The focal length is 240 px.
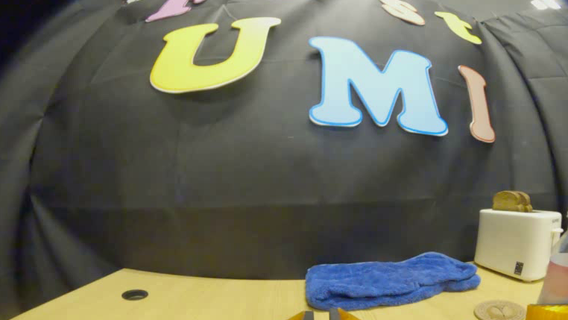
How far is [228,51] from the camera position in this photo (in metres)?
0.590

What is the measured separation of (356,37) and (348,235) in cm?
64.9

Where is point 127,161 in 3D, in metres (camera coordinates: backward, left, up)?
(-0.520, 0.403, 0.020)

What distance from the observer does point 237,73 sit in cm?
55.7

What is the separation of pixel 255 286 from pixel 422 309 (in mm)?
342

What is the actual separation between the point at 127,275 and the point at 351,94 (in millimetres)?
759

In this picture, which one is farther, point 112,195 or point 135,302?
point 112,195

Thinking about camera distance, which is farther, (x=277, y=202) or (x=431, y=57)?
(x=431, y=57)

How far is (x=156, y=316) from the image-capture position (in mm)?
262

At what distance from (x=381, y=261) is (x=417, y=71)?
0.620 metres

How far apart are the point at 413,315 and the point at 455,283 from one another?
147mm

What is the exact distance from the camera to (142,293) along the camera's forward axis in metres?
0.342

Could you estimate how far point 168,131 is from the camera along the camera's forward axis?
1.761 ft

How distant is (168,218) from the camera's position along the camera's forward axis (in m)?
0.500

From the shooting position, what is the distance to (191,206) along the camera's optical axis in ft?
1.656

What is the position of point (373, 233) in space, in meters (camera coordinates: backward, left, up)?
(-0.493, -0.204, -0.186)

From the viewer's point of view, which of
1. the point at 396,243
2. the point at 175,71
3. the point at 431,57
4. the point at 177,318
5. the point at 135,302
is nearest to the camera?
the point at 177,318

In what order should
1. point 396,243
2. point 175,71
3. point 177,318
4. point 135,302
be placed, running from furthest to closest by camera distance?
1. point 175,71
2. point 396,243
3. point 135,302
4. point 177,318

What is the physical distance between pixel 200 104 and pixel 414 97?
0.553 metres

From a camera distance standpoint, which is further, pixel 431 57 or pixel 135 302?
pixel 431 57

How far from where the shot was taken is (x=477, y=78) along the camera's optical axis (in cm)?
61.1

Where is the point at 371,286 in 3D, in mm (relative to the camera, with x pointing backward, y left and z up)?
(-335, -149, -243)

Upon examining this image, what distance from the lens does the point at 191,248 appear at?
0.490 m
